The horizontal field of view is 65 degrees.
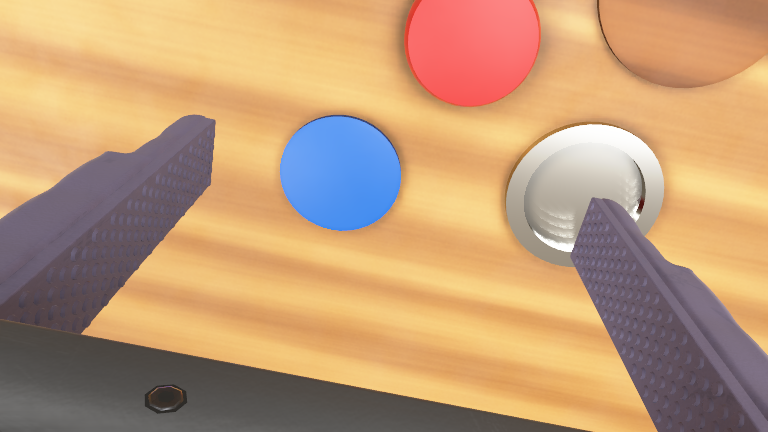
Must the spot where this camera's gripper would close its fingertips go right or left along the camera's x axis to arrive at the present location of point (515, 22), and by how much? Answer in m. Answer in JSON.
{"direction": "right", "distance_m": 0.058}

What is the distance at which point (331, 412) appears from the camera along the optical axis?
73mm

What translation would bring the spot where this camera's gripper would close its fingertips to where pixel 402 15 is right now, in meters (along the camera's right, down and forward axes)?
(0.004, -0.095, 0.104)

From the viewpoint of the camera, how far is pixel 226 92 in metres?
0.334

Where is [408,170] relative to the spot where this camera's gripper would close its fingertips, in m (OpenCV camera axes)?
(0.009, -0.017, 0.140)

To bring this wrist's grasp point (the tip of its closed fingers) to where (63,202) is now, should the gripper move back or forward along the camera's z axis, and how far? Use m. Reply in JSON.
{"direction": "back", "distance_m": 0.080}

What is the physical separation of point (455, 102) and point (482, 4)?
0.161 ft

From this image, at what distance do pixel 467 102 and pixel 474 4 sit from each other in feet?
0.157

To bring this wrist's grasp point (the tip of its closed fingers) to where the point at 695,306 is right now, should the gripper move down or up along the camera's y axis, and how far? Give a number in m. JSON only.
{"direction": "down", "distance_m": 0.030}

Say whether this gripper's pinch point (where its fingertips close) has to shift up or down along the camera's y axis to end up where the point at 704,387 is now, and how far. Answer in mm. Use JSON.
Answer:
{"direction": "down", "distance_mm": 44}

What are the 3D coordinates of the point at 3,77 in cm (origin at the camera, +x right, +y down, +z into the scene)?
(-21.3, -7.7, 33.7)

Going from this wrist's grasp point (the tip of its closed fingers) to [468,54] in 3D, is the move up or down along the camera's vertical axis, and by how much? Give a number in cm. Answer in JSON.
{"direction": "up", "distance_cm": 7.1}

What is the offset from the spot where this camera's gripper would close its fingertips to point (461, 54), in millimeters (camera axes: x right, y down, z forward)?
(33, -71, 90)

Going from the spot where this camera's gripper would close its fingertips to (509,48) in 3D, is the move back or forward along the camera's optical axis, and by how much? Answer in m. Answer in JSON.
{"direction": "forward", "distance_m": 0.087}

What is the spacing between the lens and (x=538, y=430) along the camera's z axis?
78mm

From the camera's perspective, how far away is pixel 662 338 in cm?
14.3

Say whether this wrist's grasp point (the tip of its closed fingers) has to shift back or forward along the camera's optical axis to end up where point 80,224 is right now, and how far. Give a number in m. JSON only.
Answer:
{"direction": "back", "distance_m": 0.085}

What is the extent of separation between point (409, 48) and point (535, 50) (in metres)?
0.062

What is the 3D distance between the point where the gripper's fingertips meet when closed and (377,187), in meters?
0.140

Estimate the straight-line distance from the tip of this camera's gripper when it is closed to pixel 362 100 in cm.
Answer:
13.7
